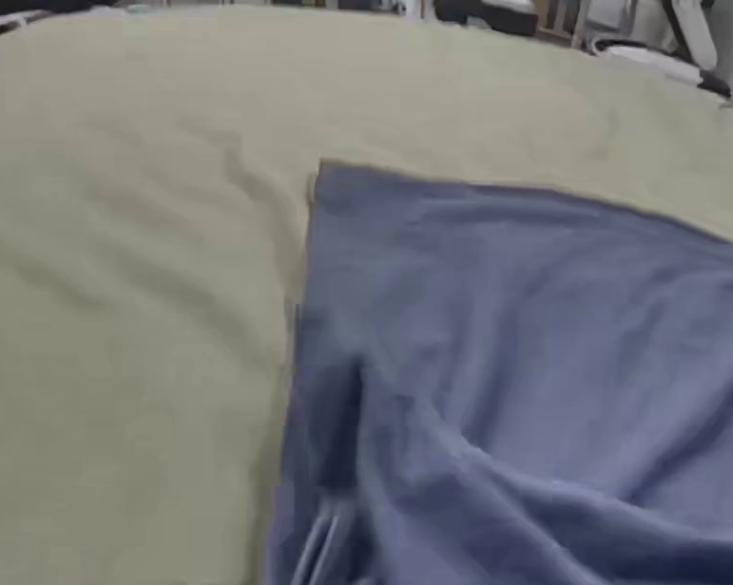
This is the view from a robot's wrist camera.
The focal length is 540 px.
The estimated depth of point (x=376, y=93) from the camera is 535 mm.
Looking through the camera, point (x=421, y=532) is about 150 mm away.
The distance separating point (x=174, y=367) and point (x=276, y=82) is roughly 417 mm.
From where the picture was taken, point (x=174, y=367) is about 212 mm away.
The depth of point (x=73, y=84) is 533 mm.
